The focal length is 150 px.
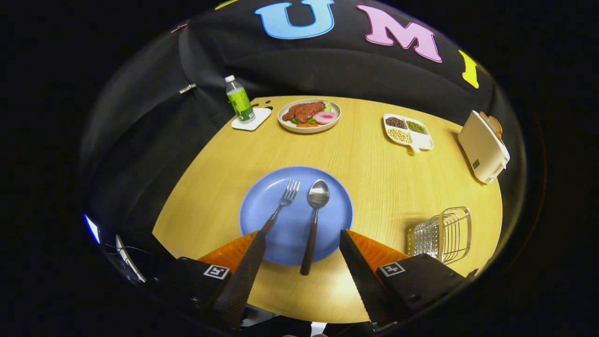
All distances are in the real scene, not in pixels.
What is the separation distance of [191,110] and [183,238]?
76.0 cm

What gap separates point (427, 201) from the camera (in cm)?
23.6

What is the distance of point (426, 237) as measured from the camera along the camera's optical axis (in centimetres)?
17.2

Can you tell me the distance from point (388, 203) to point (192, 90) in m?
1.019

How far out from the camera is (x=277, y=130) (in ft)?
1.442

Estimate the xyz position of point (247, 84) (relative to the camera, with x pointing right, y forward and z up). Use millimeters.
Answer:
(-282, 606, 523)

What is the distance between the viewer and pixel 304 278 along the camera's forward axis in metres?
0.194

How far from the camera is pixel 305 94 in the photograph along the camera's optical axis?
2.022 feet

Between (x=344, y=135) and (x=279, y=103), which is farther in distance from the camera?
(x=279, y=103)

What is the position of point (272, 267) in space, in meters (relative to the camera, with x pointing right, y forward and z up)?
(-0.052, 0.210, -0.178)

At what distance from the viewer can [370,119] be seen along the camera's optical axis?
436 millimetres

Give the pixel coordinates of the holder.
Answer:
[441, 234]

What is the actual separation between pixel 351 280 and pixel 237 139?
50.2 cm

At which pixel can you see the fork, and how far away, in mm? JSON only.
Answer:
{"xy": [282, 204], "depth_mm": 274}

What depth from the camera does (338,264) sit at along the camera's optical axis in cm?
20.2

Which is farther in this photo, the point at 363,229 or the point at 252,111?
the point at 252,111

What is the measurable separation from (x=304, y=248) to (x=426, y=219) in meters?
0.240

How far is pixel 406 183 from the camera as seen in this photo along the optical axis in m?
0.273

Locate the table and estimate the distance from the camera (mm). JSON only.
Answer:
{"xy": [374, 164], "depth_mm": 317}

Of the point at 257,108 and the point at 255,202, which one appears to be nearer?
the point at 255,202

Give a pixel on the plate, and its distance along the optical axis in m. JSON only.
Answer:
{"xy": [262, 201], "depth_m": 0.282}
